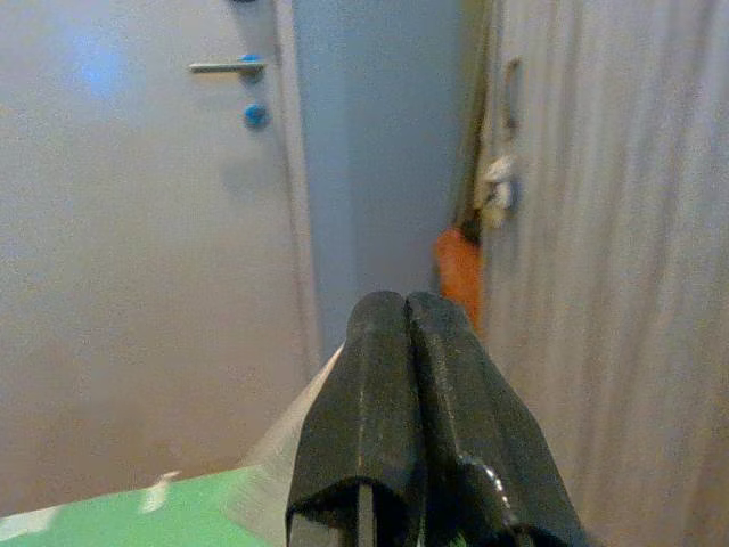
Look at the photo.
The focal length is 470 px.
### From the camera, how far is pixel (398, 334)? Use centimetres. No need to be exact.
8 cm

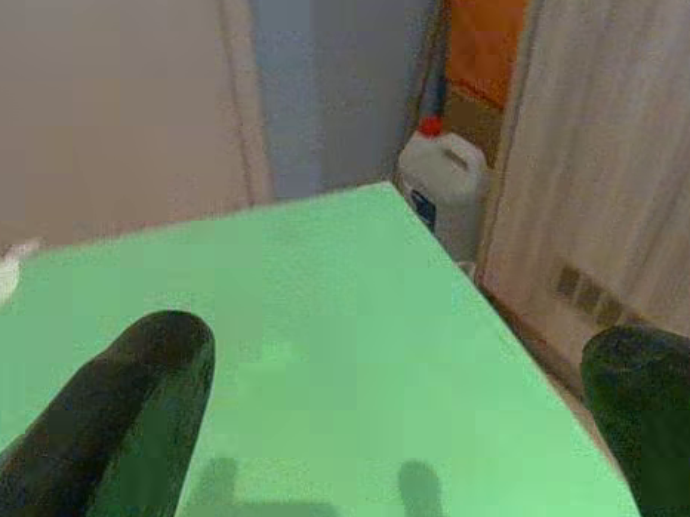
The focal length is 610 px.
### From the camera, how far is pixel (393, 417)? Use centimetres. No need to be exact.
26 cm

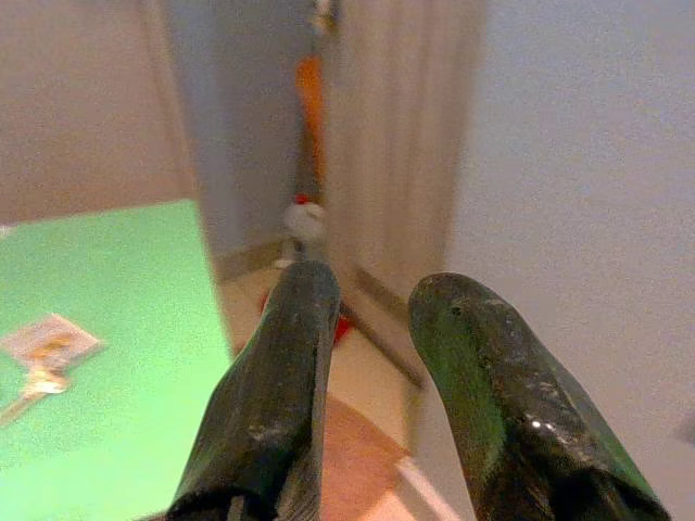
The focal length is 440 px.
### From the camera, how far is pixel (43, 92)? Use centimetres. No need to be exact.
88 cm

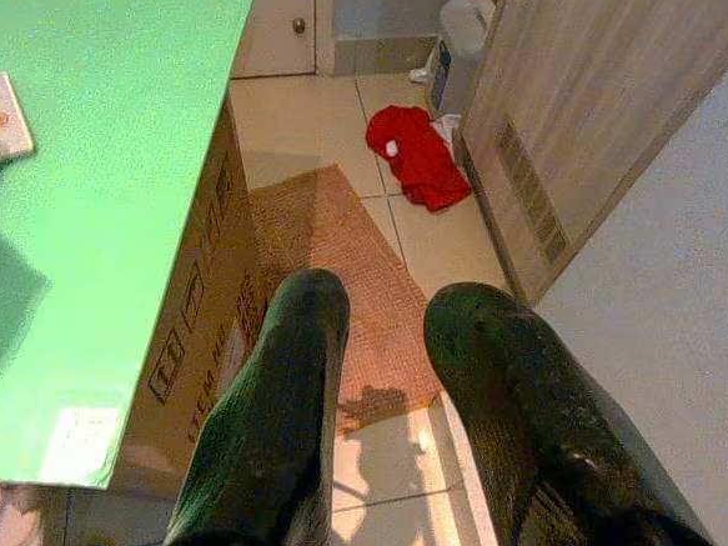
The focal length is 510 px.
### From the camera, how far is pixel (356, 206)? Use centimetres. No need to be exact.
93 cm

